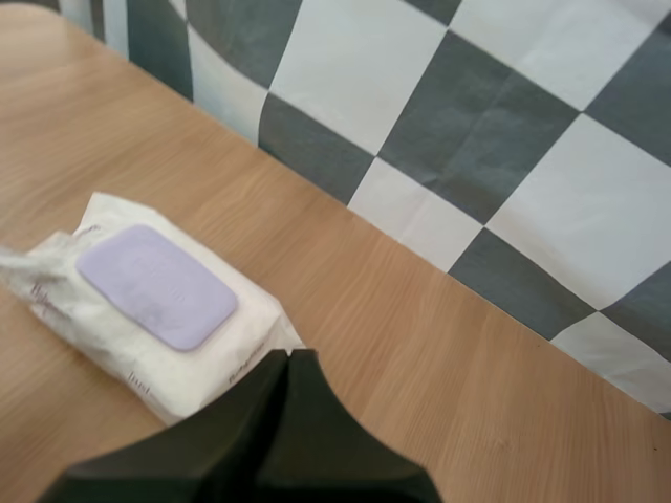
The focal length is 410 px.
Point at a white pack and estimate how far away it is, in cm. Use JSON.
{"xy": [173, 381], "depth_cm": 27.3}
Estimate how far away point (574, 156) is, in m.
0.400
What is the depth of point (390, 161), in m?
0.492
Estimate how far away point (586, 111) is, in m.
0.379
